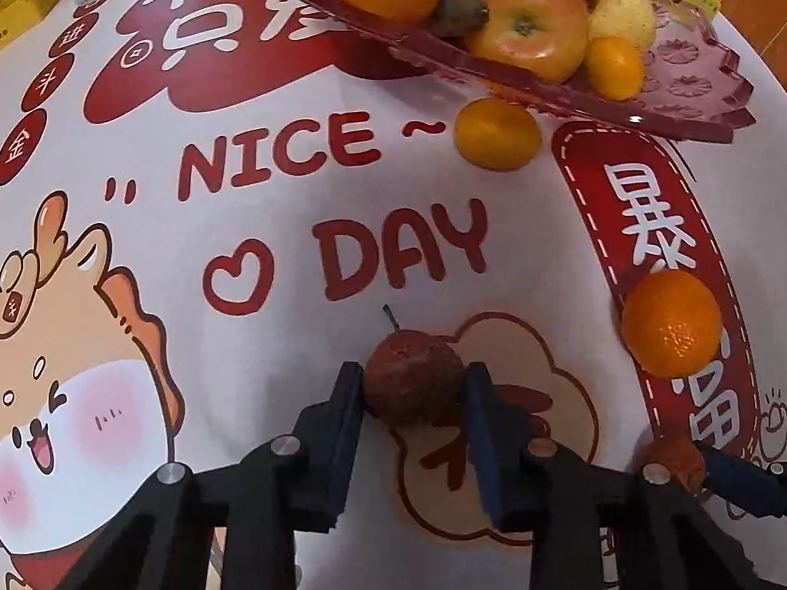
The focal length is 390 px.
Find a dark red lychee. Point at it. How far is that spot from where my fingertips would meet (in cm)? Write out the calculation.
Where the fingertips would meet: pixel (406, 378), depth ≈ 13.1 cm
Dark red lychee: pixel (412, 384), depth ≈ 10.6 cm
Ahead = object depth - fingertip depth = 10.6 - 13.1 = -2.5 cm
Right of the fingertips ≈ 0.2 cm
Down from the fingertips ≈ -0.5 cm
Distance = √(ahead² + right² + down²) = √((-2.5)² + 0.2² + (-0.5)²) = 2.6 cm
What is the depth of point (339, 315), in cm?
13.4
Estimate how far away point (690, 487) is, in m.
0.099
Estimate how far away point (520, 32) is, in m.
0.141
